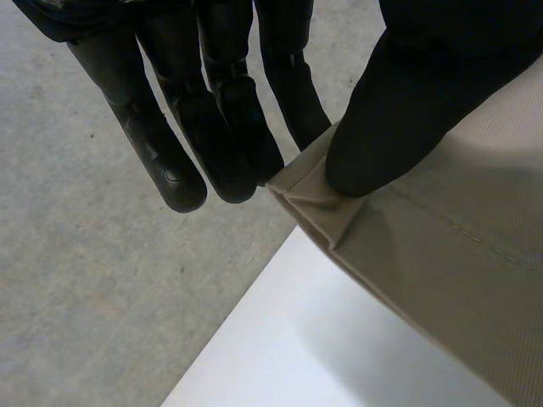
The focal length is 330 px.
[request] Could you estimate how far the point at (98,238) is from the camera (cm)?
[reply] 46.7 cm
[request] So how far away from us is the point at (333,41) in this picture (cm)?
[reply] 57.0 cm
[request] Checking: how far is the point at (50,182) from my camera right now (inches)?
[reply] 17.7 in
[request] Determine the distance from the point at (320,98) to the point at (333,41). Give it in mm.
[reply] 104 mm
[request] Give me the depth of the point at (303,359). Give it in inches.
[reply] 11.6 in
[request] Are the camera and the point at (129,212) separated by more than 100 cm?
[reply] no
